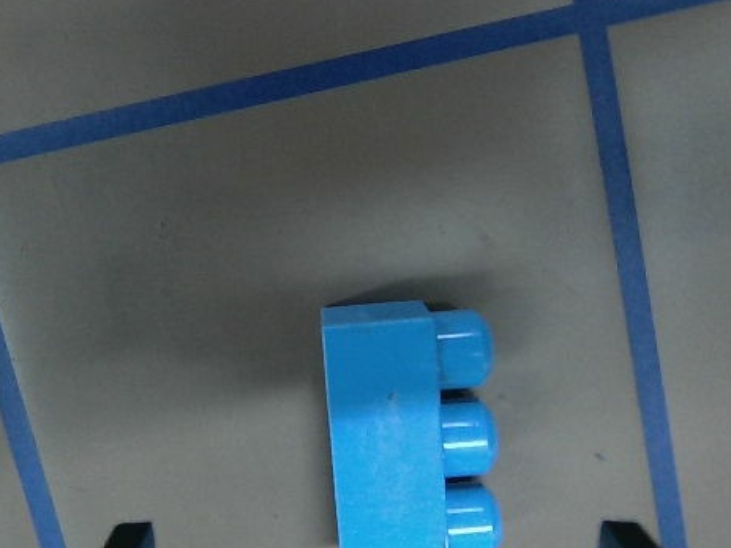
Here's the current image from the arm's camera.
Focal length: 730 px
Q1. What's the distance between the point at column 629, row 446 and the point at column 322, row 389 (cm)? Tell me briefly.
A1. approx 11.6 cm

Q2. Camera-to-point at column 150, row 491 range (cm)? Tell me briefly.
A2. Estimated at 27.4 cm.

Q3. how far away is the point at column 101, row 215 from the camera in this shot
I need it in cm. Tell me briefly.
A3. Its depth is about 25.5 cm.

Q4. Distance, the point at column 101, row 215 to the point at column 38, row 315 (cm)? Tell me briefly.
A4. Approximately 4.4 cm.

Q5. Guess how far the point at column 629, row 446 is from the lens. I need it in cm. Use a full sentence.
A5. The camera is 27.9 cm from the point at column 629, row 446.

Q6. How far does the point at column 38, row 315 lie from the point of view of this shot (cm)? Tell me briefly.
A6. 26.0 cm.

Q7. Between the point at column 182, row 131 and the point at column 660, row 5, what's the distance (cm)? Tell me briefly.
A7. The distance is about 16.8 cm.

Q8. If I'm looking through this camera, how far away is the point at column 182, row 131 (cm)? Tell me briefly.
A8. About 25.2 cm.

